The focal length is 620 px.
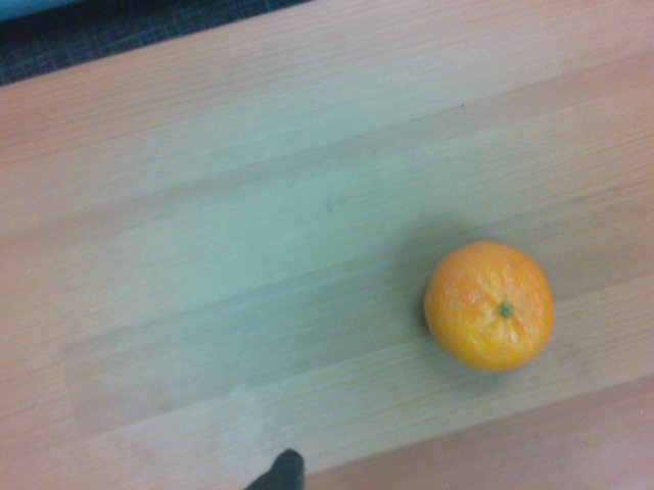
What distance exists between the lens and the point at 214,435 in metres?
0.30

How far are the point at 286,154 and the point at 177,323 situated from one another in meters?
0.10

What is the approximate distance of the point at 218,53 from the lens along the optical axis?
31.2 centimetres

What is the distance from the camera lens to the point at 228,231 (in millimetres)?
305

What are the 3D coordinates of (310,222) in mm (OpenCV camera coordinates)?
(-9, -8, 305)

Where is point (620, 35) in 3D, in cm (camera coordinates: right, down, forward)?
(14.7, -10.3, 31.4)

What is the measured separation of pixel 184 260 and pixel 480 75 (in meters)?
0.17

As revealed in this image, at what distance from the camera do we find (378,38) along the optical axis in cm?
31.3

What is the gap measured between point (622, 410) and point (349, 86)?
0.672 ft

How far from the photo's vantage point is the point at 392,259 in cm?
30.4

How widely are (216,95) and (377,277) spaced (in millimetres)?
121

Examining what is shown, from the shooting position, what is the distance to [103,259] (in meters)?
0.30

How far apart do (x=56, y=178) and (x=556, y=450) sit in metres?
0.27

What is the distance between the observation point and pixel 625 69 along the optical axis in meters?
0.31

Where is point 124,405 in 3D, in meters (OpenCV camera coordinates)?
(-0.097, 0.079, 0.297)

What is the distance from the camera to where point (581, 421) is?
29.7 centimetres

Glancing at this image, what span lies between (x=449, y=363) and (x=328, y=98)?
143 mm

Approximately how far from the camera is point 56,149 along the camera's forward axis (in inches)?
12.11
